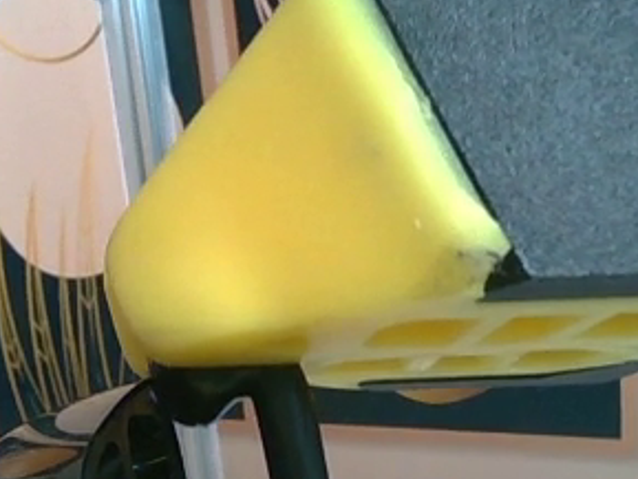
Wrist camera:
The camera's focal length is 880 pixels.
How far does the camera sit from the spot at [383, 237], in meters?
0.077 m
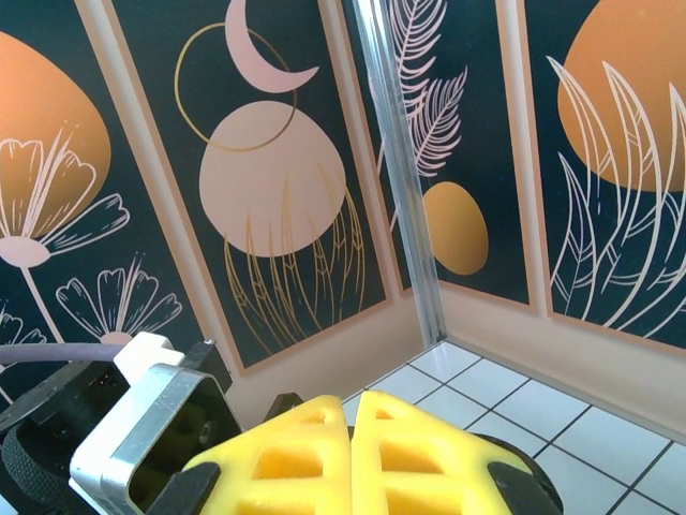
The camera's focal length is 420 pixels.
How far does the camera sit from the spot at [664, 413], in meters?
0.552 m
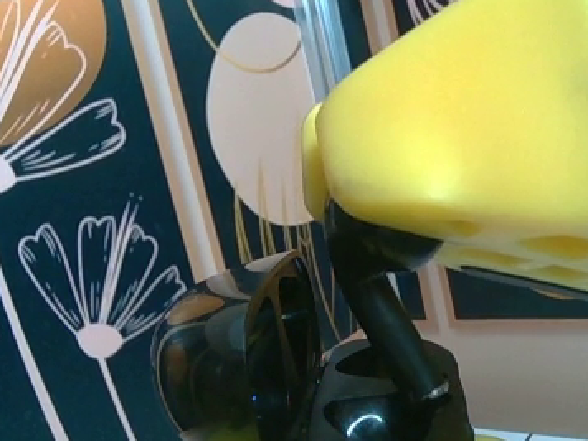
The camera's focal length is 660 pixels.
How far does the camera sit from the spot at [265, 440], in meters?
0.072 m
